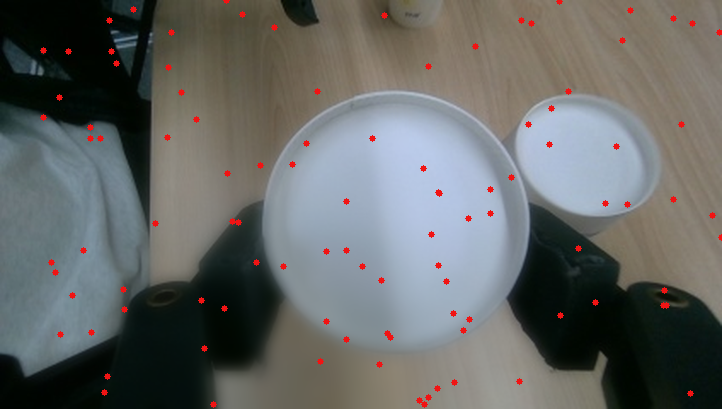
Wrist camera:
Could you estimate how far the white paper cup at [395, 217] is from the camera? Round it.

I'd estimate 8cm.

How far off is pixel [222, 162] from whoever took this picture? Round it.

Somewhere near 34cm.

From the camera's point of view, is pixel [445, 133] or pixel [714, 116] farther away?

It would be pixel [714, 116].

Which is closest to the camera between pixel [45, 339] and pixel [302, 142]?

Pixel [302, 142], it seems.

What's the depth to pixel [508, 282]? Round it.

I'd estimate 7cm.

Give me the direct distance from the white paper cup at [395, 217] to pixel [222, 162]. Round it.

Roughly 30cm.

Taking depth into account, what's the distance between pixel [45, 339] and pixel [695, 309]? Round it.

Approximately 36cm.

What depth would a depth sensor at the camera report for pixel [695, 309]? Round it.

Around 6cm.

